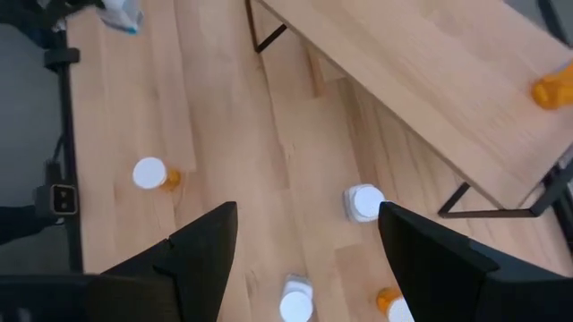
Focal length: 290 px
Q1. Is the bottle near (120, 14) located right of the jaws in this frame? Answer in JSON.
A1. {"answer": false}

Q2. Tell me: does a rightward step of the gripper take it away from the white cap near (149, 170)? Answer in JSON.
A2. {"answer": true}

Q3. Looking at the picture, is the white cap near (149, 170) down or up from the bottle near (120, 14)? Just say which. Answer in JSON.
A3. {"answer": "down"}

